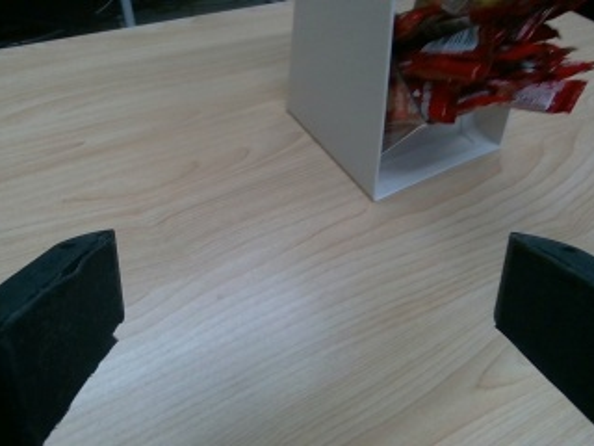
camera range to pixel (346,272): 25.6 centimetres.
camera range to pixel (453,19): 20.8 centimetres.
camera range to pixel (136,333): 21.5 centimetres.
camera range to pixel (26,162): 28.4 centimetres.
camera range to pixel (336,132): 30.2 centimetres.
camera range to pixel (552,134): 37.3 centimetres.
